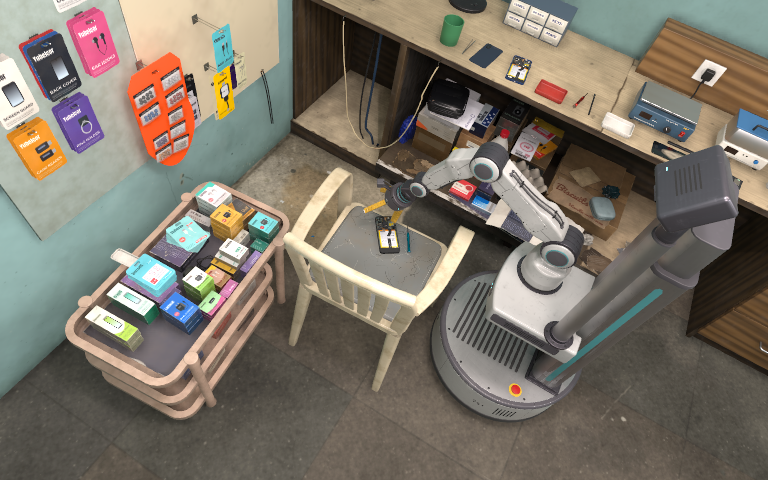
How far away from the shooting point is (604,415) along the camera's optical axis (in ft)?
6.622

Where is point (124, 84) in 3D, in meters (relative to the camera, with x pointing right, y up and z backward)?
(-0.791, 0.474, -1.505)

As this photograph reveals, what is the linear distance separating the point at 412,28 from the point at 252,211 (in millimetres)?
968

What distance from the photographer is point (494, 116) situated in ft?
7.308

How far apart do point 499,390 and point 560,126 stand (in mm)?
1401

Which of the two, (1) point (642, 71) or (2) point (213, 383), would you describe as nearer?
(2) point (213, 383)

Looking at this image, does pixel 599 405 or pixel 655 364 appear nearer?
pixel 599 405

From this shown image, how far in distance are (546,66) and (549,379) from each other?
1.205 meters

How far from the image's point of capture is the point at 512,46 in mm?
2008

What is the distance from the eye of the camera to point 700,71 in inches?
75.03

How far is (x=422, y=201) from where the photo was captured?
2.523 m

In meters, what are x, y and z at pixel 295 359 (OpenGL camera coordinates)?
(-0.351, -0.474, -1.958)

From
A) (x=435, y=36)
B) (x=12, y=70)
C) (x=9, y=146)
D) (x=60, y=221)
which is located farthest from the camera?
(x=435, y=36)

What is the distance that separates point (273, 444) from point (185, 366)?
52.0cm

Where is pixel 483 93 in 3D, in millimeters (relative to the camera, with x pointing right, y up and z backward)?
(517, 762, -2565)

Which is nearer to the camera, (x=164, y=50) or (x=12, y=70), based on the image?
(x=12, y=70)

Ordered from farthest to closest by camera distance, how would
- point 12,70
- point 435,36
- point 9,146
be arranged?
point 435,36, point 9,146, point 12,70

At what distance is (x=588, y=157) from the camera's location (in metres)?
2.444

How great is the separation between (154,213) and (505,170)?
1.401 meters

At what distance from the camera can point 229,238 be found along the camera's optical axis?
172.5 cm

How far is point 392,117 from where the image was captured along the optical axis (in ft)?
7.357

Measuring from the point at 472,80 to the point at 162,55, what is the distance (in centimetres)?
153.2

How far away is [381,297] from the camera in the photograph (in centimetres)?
133.9
